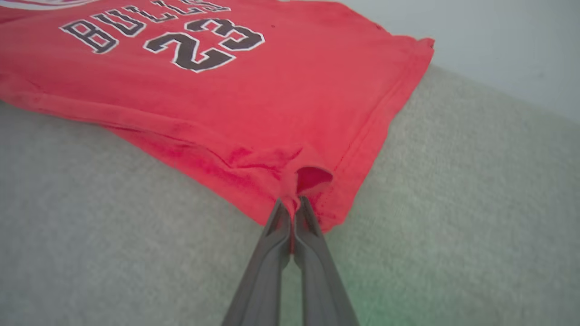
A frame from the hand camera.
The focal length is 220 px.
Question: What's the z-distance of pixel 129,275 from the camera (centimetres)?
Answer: around 12.0 centimetres

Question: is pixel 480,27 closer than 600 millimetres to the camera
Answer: yes

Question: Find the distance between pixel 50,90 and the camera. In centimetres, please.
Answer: around 17.2 centimetres

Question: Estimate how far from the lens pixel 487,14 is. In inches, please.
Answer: around 11.6 inches

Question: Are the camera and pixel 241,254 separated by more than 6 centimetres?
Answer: yes

